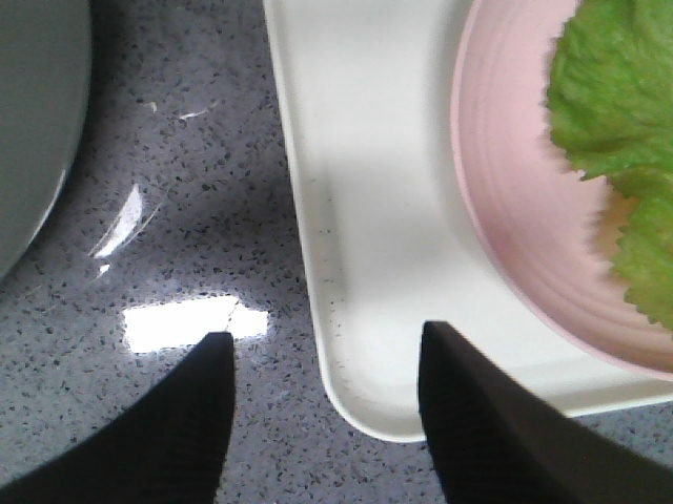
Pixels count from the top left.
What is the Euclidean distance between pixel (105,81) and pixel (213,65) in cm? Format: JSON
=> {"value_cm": 4.4}
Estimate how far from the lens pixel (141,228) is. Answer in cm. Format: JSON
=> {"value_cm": 21.4}
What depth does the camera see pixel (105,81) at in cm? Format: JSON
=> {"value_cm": 20.9}
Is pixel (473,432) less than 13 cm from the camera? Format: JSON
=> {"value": true}
